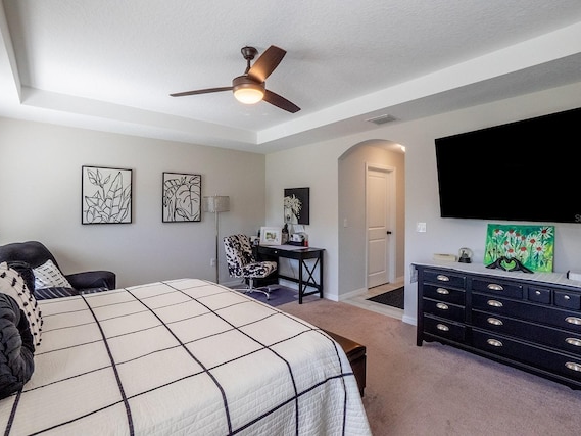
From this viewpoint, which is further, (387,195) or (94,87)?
(387,195)

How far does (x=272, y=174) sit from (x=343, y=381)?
4423mm

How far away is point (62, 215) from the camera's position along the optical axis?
12.0ft

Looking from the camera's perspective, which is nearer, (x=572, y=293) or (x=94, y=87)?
(x=572, y=293)

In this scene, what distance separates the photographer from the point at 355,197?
4704 mm

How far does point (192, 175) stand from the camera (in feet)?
15.3

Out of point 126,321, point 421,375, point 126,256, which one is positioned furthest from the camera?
point 126,256

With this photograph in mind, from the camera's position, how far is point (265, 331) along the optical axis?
157 cm

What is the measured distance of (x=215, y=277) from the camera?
497cm

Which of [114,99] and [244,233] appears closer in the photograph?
[114,99]

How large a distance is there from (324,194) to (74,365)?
3804 mm

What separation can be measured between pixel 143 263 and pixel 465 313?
400 centimetres

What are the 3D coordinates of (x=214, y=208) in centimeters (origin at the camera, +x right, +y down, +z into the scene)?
(-119, -15, 467)

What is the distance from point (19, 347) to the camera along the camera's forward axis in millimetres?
1069

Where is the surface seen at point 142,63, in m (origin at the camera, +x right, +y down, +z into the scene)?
(-1.26, -1.31, 2.52)

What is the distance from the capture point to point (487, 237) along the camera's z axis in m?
3.00

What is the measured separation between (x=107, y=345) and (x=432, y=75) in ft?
10.4

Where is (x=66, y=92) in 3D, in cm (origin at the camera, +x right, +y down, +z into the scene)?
(-234, -131, 309)

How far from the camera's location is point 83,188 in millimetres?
3759

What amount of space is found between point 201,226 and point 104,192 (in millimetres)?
1444

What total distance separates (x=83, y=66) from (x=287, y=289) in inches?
156

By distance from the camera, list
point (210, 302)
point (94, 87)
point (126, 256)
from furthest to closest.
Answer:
1. point (126, 256)
2. point (94, 87)
3. point (210, 302)

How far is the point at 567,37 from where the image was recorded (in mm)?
2084
